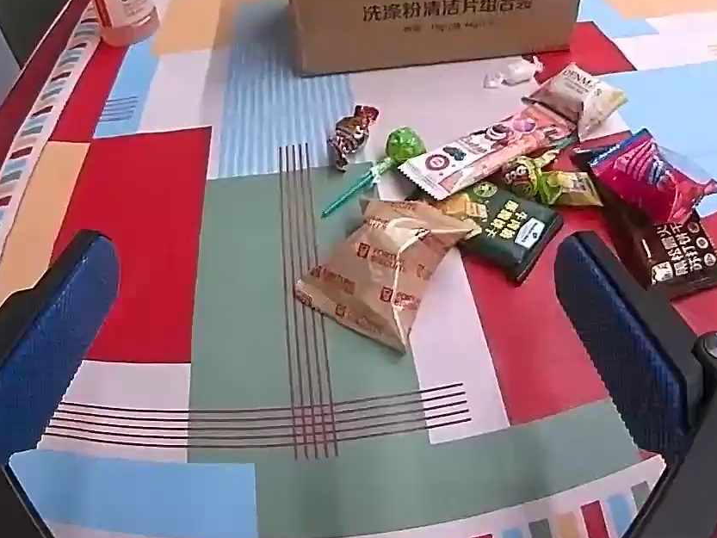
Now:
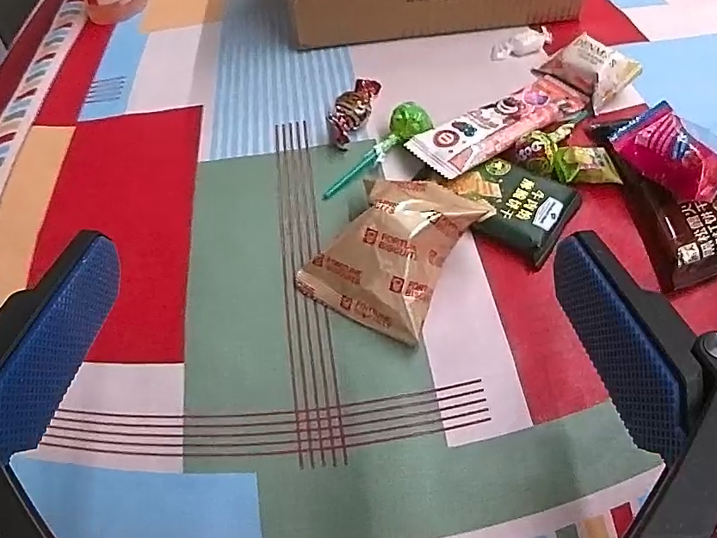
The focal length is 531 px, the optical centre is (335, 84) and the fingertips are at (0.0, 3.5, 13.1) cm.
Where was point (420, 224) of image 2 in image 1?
[409, 240]
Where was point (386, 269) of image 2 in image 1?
[377, 280]
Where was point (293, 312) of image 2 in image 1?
[291, 319]
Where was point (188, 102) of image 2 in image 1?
[197, 123]
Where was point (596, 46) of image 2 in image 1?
[582, 76]
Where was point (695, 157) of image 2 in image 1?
[670, 182]
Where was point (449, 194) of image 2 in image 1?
[438, 213]
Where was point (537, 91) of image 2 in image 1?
[525, 118]
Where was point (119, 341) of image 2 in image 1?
[125, 342]
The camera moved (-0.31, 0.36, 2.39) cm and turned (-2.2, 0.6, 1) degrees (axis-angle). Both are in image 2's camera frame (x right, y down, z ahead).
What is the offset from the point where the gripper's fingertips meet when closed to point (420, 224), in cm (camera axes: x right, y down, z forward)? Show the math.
In image 1: (409, 240)
Lens distortion: small
With the camera's turn undone = (409, 240) rotated by (2.2, -0.6, -1) degrees = (405, 217)
Disparity in x = 405 - 420 = -15 px
Pixels from centre = 405 - 335 = 70 px
Depth = (focal length * move right - pixels from centre * move ahead) / disparity = (531 * (-0.31) - 70 * 2.39) / (-15) = (-164.61 - 167.3) / (-15) = -331.91 / (-15) = 22.1 cm
Right of the camera ≈ 3.7 cm
Down from the camera ≈ 6.0 cm
From the fingertips = (right, down, depth) - fingertips = (3.7, 6.0, 22.1) - (0.0, 3.5, 13.1) = (3.7, 2.5, 9.0) cm
Is that point where the fingertips would close? no
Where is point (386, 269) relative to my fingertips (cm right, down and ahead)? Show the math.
In image 1: (377, 280)
Lens distortion: too large to triangulate
Depth ≈ 21.8 cm
Right of the camera ≈ 2.2 cm
Down from the camera ≈ 7.9 cm
From the fingertips = (right, down, depth) - fingertips = (2.2, 7.9, 21.8) - (0.0, 3.5, 13.1) = (2.2, 4.4, 8.7) cm
Is that point where the fingertips would close? no
